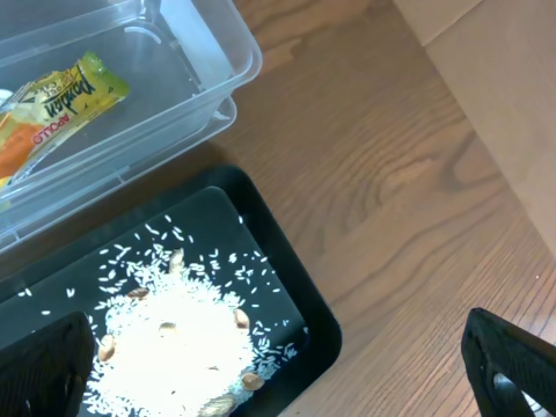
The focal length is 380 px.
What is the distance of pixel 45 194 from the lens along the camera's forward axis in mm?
251

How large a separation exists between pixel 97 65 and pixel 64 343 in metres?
0.271

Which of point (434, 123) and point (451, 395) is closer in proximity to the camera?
point (451, 395)

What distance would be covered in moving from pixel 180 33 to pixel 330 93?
166 millimetres

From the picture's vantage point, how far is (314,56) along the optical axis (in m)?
0.405

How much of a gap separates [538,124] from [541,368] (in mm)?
440

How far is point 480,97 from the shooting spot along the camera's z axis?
0.450 meters

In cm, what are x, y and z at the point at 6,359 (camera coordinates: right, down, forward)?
(-5.0, 2.8, 6.8)

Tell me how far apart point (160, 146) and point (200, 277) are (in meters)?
0.112

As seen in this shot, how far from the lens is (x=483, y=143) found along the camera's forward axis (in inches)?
18.85

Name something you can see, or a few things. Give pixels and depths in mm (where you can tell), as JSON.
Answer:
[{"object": "clear tub", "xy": [217, 81]}, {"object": "wrapper", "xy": [31, 116], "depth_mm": 258}]

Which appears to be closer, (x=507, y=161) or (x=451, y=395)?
(x=451, y=395)

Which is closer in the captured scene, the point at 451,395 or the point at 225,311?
the point at 225,311

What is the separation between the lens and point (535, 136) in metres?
0.425

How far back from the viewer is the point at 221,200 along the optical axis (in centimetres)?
33.0

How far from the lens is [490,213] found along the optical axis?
0.460 m

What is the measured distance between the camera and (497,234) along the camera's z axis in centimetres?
45.9

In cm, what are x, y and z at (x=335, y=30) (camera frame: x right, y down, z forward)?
(6.4, -20.1, 42.3)
